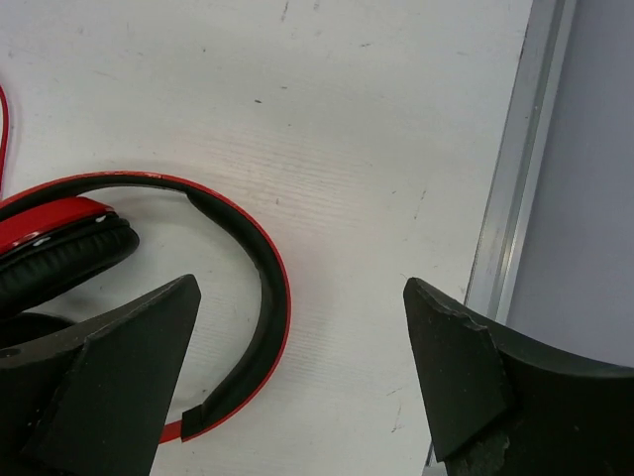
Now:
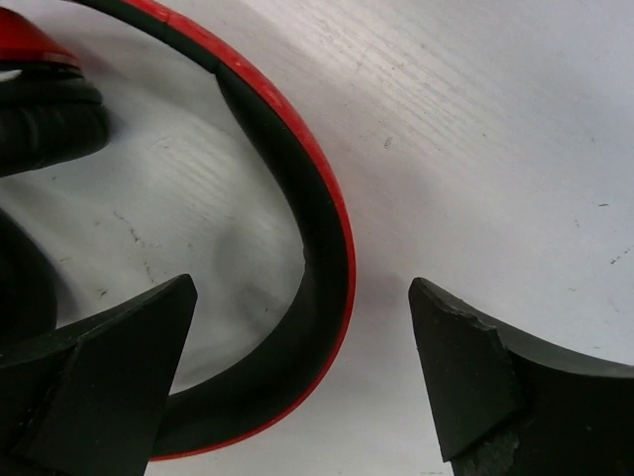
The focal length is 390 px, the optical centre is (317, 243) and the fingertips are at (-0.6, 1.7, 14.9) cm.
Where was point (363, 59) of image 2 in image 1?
[249, 168]
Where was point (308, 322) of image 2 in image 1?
[272, 307]
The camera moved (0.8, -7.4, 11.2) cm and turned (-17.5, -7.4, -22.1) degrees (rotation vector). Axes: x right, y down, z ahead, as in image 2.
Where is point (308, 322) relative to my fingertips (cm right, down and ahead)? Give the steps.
In image 1: (272, 307)
Lens distortion: small
With the camera's turn undone = (272, 307) rotated by (17.5, 7.4, 22.1) degrees = (324, 178)
Shift in y = 178 - 322 = -144 px
Pixels from centre = 178 - 243 = -65 px
Depth = (focal length · move down - pixels from centre · move ahead) / shift = (390 · (-7.4) - (-65) · 11.2) / (-144) = (-2886 - (-728)) / (-144) = -2158 / (-144) = 15.0 cm
Right of the camera = (x - centre x) · depth / focal length = (308 - 317) · 15.0 / 390 = -0.3 cm
Down from the camera = (y - centre y) · depth / focal length = (322 - 243) · 15.0 / 390 = 3.0 cm
Offset = (right, down, depth) - fingertips = (-0.3, 3.0, 15.0) - (-0.6, 1.7, 14.9) = (0.3, 1.3, 0.1) cm
Is that point where the fingertips would close? yes
